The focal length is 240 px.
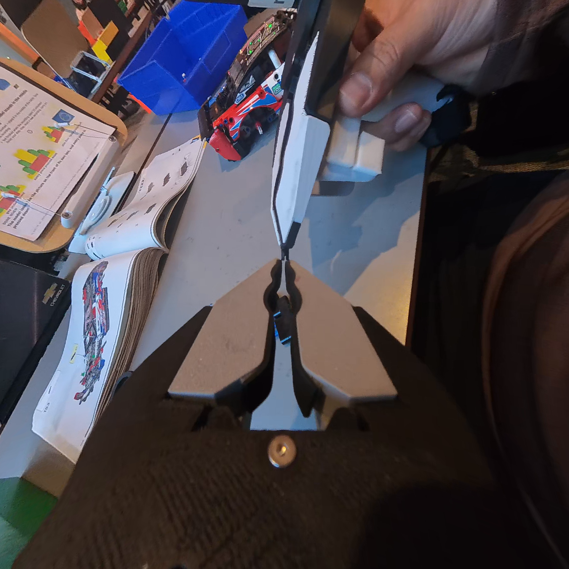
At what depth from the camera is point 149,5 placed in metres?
3.843

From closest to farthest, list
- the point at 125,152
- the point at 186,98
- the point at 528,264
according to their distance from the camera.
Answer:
the point at 528,264, the point at 186,98, the point at 125,152

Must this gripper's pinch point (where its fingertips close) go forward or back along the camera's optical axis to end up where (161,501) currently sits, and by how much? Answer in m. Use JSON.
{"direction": "back", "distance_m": 0.109}

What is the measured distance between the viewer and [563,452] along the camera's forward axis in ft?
0.369

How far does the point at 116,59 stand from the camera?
151.1 centimetres

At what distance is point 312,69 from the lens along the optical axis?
0.112 meters

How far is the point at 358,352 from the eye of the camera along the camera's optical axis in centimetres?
7.6

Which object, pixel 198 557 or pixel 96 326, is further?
pixel 96 326

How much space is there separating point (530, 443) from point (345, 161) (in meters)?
0.196

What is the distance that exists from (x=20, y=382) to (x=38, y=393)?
0.348 feet

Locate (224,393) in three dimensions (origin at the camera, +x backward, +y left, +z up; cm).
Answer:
(-6.5, 1.6, -3.0)

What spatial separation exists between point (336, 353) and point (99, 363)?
33.6 cm

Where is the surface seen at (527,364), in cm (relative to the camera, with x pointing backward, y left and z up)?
(-14.5, -14.8, -4.9)

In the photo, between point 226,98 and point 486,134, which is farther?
point 486,134

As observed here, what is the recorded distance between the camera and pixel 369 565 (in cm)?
3.7

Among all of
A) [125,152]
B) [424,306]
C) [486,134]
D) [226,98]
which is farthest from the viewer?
[486,134]

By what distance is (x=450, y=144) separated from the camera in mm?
914

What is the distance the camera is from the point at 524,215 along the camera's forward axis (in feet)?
0.698

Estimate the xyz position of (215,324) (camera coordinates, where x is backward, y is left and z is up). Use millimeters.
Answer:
(-87, 25, -15)

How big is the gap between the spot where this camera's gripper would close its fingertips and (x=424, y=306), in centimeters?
15.8

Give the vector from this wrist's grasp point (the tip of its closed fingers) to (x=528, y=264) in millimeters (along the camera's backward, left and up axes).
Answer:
(-16, -173, -1)

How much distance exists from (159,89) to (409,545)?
2.398ft

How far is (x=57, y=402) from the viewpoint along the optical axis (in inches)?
12.99

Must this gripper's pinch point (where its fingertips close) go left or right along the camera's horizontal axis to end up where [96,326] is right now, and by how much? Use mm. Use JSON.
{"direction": "left", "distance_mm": 256}

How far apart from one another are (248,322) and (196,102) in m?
0.585

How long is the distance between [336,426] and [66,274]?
710mm

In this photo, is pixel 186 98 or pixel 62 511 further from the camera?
pixel 186 98
